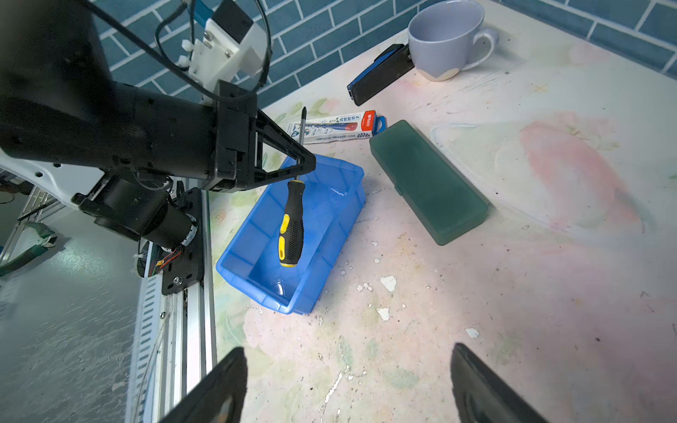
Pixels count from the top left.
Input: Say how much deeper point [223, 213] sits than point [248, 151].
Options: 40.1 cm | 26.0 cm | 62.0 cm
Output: 26.0 cm
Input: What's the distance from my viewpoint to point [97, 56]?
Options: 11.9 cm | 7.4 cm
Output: 11.9 cm
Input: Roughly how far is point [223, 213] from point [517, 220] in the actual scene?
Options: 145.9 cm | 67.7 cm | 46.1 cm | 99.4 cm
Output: 46.1 cm
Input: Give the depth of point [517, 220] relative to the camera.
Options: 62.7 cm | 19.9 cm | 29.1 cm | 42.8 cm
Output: 29.1 cm
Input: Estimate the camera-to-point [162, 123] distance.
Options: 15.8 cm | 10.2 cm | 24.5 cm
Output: 15.8 cm
